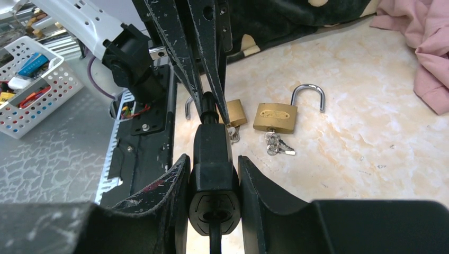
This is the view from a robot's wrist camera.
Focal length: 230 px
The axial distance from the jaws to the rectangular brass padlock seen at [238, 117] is 0.190 meters.
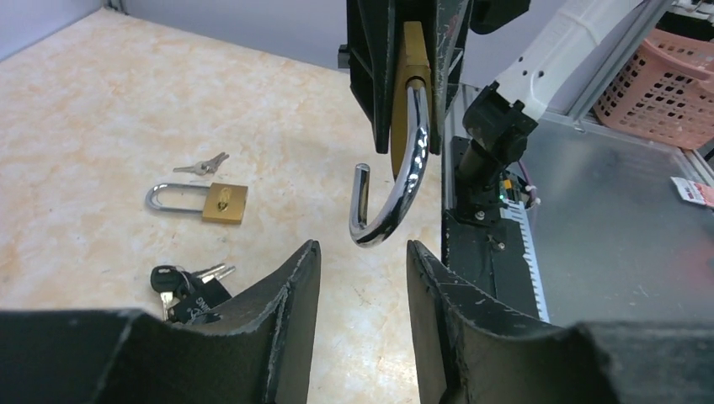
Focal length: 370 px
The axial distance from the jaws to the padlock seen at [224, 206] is 0.199 meters.
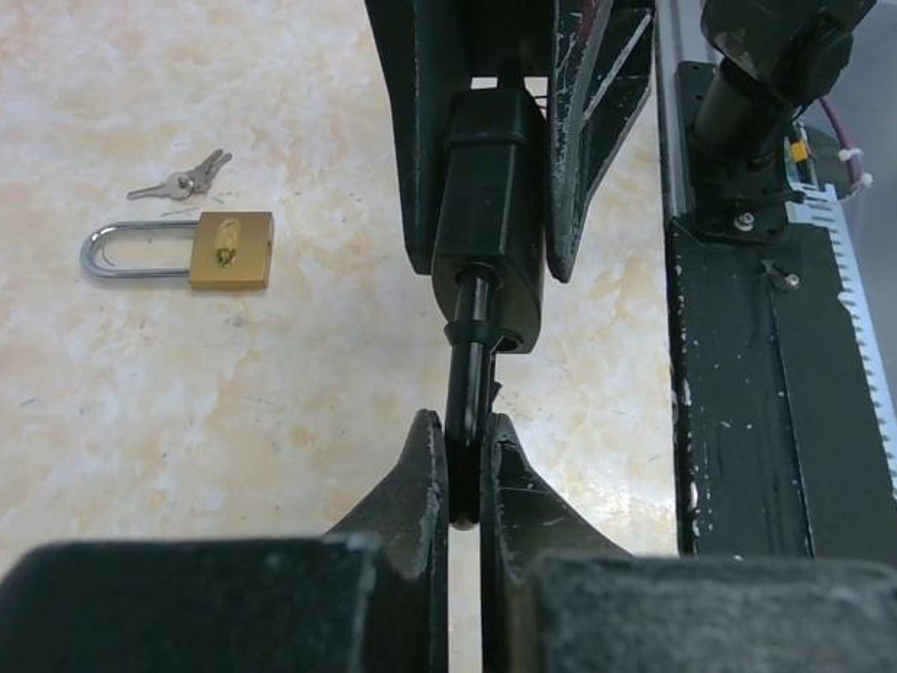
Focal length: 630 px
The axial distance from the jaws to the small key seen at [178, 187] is 0.276 meters.
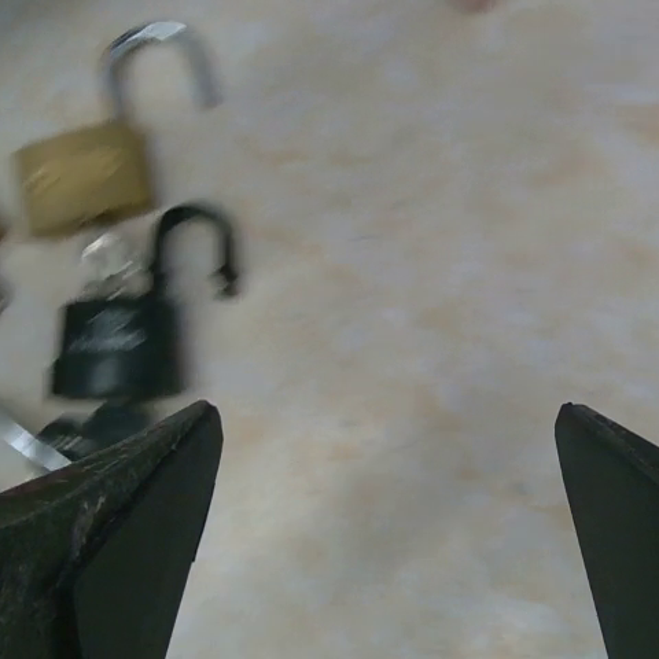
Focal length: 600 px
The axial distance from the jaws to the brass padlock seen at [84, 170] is 0.179 meters.
